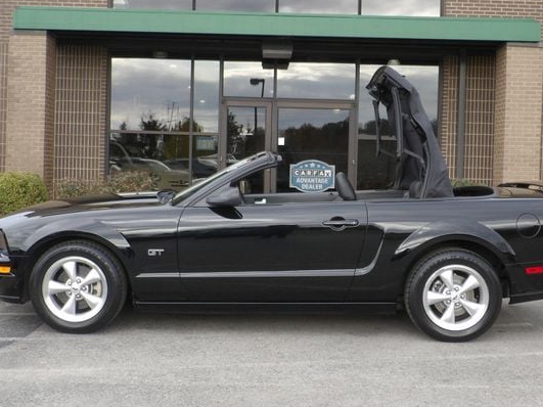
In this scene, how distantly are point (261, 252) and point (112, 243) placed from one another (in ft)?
3.79

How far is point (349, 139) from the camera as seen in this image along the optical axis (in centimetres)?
1270

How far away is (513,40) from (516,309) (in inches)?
280

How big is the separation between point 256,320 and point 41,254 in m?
1.90

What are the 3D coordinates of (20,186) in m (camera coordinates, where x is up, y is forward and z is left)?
(0.30, 11.05, 4.39)

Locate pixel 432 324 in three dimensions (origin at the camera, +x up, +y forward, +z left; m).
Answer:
(-0.95, 4.93, -1.26)

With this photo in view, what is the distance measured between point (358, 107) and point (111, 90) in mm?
5014

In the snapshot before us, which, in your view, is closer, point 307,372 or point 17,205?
point 307,372

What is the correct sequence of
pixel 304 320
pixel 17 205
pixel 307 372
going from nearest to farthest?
pixel 307 372, pixel 304 320, pixel 17 205

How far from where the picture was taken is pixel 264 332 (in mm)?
5229

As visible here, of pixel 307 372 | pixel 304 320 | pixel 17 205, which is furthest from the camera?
pixel 17 205

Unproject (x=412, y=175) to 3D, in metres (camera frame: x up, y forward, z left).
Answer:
(0.27, 5.91, -1.33)

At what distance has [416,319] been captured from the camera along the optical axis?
4.94m

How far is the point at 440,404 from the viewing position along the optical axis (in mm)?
3697

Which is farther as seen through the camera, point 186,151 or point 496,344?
point 186,151

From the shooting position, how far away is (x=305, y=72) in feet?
41.9

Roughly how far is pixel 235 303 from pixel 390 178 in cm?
841

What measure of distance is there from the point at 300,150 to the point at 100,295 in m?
8.09

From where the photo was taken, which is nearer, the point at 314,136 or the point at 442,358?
the point at 442,358

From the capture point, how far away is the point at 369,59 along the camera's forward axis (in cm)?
1282

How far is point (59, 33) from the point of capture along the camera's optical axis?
39.3 feet

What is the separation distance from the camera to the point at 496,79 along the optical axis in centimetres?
1253

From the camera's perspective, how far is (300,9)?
501 inches
